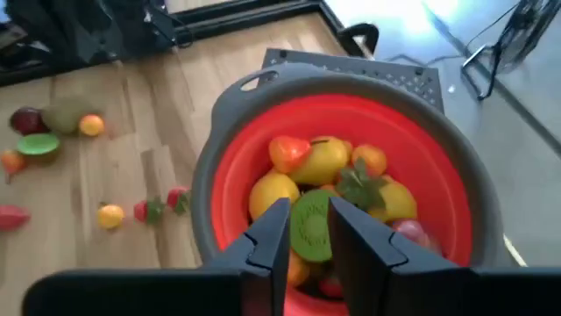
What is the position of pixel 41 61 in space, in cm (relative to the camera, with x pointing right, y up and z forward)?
(-43.7, 17.3, 50.2)

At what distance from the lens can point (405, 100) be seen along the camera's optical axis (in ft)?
0.735

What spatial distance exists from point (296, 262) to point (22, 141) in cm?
44.7

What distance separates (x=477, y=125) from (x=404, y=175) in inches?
61.18

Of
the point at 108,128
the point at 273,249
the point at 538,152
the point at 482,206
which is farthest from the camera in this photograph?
the point at 538,152

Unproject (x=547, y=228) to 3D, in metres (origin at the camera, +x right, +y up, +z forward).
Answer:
(1.146, -0.311, 1.234)

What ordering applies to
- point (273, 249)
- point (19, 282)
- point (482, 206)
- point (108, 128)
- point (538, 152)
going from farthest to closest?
point (538, 152) → point (108, 128) → point (19, 282) → point (482, 206) → point (273, 249)

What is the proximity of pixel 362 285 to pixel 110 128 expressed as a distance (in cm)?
50.1

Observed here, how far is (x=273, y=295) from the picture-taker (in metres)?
0.061

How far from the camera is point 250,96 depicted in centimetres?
22.0

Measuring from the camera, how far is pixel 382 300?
0.199 ft

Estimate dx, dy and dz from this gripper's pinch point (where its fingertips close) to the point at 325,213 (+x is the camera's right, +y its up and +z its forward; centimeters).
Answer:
(1.7, -2.1, 9.1)

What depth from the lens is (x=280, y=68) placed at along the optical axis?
0.779 ft

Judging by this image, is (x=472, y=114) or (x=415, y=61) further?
(x=415, y=61)

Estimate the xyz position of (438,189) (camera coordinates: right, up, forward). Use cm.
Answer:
(11.7, -2.4, 21.7)

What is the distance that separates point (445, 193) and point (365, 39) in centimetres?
43.1

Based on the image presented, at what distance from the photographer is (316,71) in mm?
234

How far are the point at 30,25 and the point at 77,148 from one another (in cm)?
22.2

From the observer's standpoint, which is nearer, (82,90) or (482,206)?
(482,206)

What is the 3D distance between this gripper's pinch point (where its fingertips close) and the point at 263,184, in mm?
122

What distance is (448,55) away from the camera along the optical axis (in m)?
1.724

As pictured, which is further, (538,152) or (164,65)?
(538,152)

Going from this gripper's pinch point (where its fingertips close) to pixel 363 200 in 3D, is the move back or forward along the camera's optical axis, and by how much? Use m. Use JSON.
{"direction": "forward", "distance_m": 0.099}

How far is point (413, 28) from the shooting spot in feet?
6.032

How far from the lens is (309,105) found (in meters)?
0.242

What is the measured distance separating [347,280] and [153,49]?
567 millimetres

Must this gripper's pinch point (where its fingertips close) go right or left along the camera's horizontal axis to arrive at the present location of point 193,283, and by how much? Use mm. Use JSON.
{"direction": "left", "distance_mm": 22}
